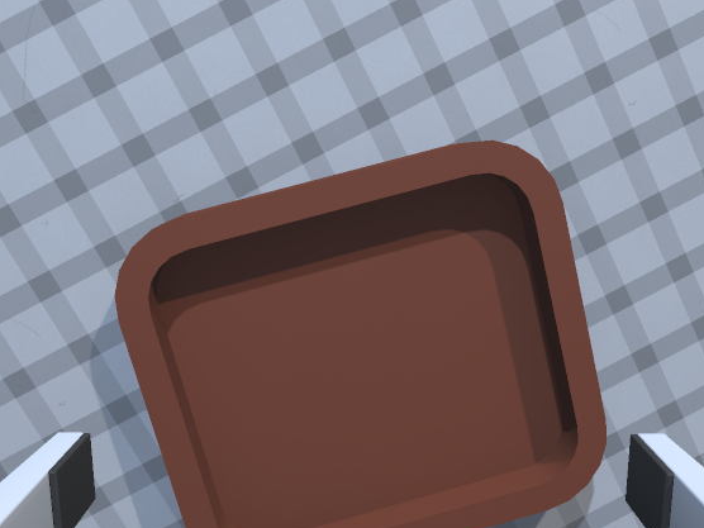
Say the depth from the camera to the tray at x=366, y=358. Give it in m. 0.158
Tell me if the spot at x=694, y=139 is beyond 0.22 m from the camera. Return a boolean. False
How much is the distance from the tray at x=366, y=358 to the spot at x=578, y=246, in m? 0.059
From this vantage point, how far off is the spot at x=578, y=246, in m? 0.161
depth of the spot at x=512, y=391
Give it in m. 0.163
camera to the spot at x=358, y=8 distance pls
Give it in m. 0.148
